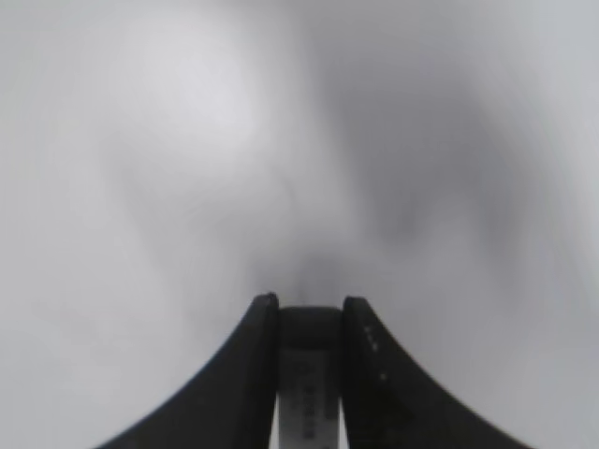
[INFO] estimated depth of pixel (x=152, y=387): 17 centimetres
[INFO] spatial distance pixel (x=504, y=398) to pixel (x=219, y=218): 13 centimetres
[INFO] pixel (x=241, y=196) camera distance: 15 centimetres
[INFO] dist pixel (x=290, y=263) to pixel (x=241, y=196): 3 centimetres
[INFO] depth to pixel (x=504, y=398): 17 centimetres
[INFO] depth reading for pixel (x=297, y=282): 16 centimetres
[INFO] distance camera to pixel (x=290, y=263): 16 centimetres
